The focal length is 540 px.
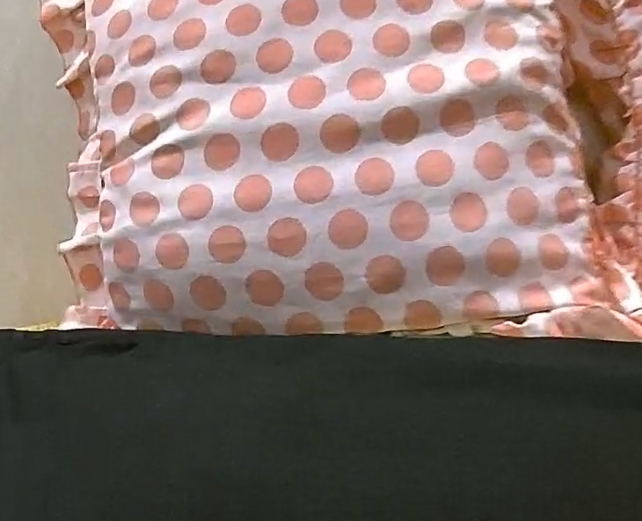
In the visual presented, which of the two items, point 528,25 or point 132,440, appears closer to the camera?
point 132,440

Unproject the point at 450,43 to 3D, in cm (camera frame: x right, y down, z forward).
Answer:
(10.2, -16.9, 38.4)

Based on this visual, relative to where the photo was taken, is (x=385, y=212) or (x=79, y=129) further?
(x=79, y=129)

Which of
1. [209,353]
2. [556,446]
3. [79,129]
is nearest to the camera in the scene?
[556,446]

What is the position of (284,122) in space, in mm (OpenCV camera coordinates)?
(-24, -102, 390)

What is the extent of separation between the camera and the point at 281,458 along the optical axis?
0.25 metres

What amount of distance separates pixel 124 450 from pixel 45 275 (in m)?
0.38

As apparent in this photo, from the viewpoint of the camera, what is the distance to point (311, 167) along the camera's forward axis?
390 mm

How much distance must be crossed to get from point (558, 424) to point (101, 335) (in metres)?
0.35

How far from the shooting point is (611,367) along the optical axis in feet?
0.95

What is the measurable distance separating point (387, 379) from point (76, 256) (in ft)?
1.07

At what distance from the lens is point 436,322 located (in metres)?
0.39

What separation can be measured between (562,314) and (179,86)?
33.2cm

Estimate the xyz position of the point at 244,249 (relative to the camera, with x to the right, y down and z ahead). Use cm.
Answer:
(-5.6, -0.9, 39.4)

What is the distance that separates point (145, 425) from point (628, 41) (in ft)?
1.61

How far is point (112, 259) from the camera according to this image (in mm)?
420

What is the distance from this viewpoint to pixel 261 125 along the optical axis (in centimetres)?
39.2

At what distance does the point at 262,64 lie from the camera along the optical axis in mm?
394

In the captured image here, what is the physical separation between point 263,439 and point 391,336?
0.14 m

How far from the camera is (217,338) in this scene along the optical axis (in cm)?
40.0

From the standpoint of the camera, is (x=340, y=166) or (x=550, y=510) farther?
(x=340, y=166)

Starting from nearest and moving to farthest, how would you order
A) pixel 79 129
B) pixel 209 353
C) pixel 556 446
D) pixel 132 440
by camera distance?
pixel 556 446, pixel 132 440, pixel 209 353, pixel 79 129

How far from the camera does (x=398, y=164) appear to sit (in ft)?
1.26
